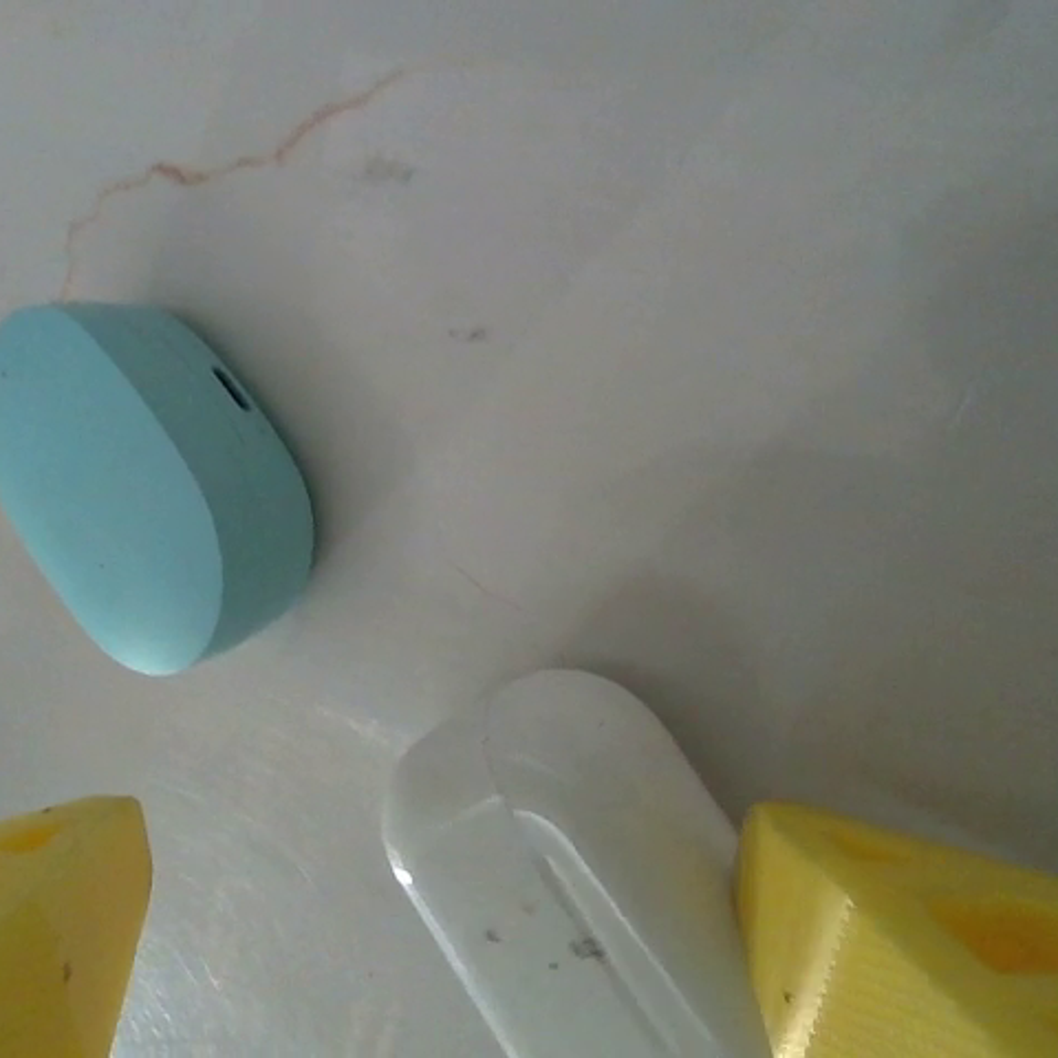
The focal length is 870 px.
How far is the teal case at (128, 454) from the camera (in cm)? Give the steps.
True size ≈ 5.6 cm
Endpoints: (27, 307), (252, 634)
Apparent size = sqrt((252 - 27)^2 + (634 - 307)^2) = 397 px
Depth = focal length * true size / apparent size = 870 * 5.6 / 397 = 12.3 cm
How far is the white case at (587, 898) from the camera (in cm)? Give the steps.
True size ≈ 3.6 cm
Endpoints: (460, 978), (724, 814)
Apparent size = sqrt((724 - 460)^2 + (978 - 814)^2) = 311 px
Depth = focal length * true size / apparent size = 870 * 3.6 / 311 = 10.1 cm
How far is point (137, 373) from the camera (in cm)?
11.7
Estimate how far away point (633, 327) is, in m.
0.101
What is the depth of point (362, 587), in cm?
13.2
